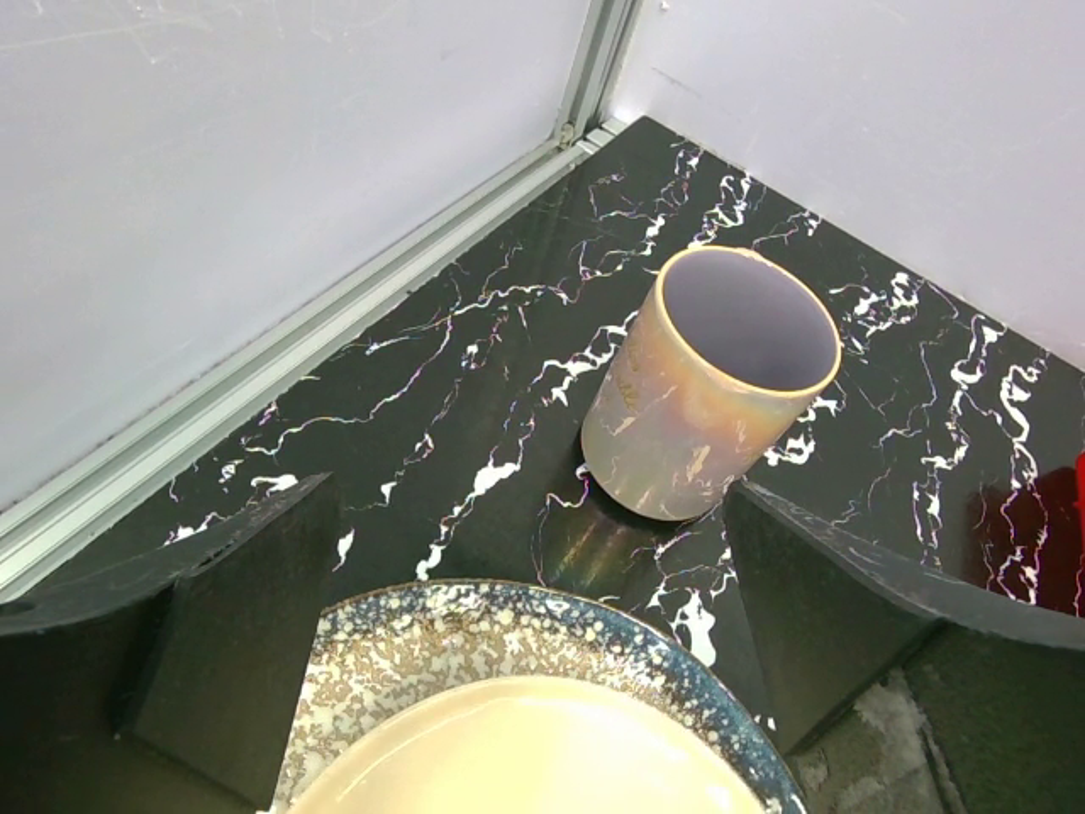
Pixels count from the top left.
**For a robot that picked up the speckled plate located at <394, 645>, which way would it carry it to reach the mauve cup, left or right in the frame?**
Right.

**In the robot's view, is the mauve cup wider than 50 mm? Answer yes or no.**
Yes.

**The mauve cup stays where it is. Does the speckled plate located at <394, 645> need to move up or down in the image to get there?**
Up.

